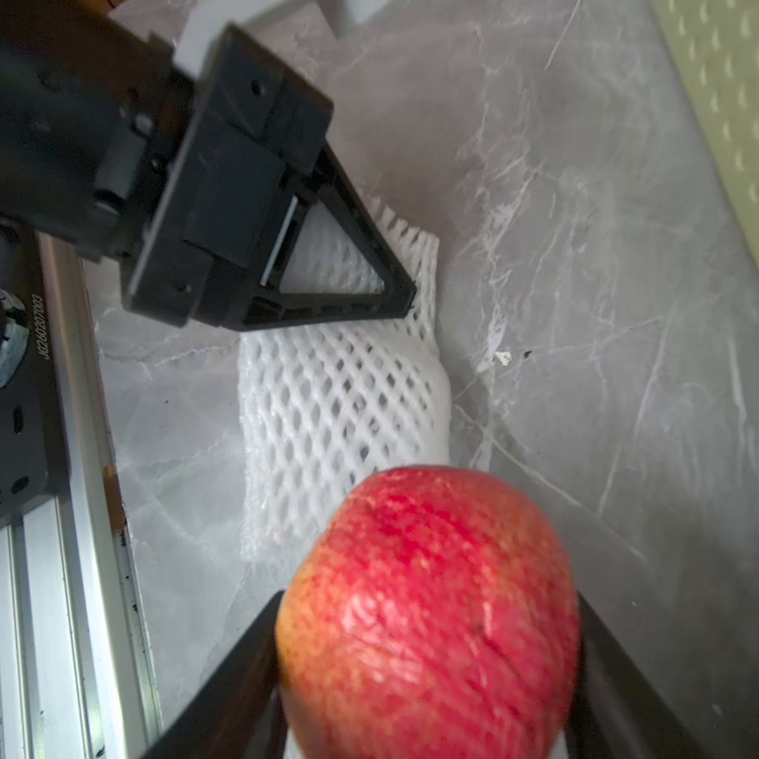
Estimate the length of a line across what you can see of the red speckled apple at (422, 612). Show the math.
Real span ≈ 4.7 cm
Endpoints: (279, 613), (578, 611)
Span in pixels = sqrt((578 - 279)^2 + (613 - 611)^2) = 299 px
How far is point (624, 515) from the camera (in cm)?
16.6
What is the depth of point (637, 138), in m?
0.21
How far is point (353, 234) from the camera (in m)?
0.16
